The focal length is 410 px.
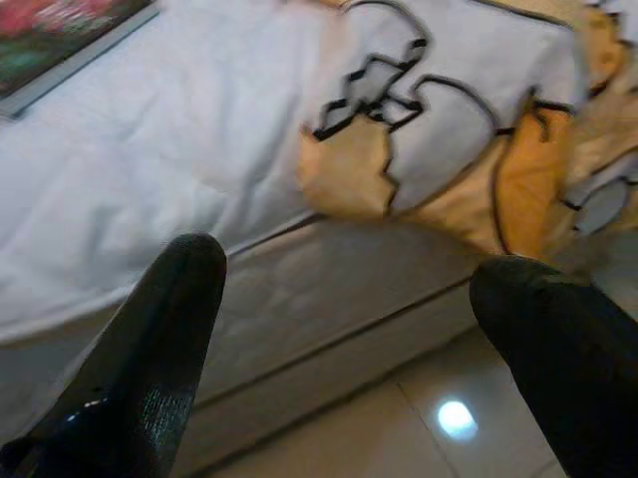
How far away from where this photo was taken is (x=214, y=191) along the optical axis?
312mm

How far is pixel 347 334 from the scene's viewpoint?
0.51 m

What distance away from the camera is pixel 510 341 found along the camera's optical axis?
0.283 feet

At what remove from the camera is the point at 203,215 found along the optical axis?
309 mm

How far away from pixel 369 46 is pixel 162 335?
316 millimetres

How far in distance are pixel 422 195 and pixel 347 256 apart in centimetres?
9.7

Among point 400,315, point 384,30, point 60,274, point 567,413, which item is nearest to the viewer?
point 567,413

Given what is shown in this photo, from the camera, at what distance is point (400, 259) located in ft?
1.43

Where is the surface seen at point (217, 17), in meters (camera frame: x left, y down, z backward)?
(0.108, -0.233, -0.422)

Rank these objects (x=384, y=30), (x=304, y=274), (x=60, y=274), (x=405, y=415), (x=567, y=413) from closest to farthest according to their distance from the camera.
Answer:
(x=567, y=413), (x=60, y=274), (x=384, y=30), (x=304, y=274), (x=405, y=415)

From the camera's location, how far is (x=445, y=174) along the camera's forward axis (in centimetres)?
33.2

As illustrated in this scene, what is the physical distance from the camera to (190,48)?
382mm

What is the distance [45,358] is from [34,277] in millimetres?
76

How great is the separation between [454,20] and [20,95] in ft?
1.16

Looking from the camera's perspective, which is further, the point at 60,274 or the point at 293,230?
the point at 293,230

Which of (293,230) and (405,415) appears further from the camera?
(405,415)

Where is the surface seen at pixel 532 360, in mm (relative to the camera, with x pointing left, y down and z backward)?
(-42, 24, -79)

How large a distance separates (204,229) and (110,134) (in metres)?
0.11

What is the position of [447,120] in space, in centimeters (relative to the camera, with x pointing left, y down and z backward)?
(-10.0, -9.3, -31.6)

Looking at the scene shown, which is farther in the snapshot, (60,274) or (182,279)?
(60,274)

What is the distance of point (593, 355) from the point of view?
0.06 m

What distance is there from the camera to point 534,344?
0.08m

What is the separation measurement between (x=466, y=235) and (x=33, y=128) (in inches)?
14.30
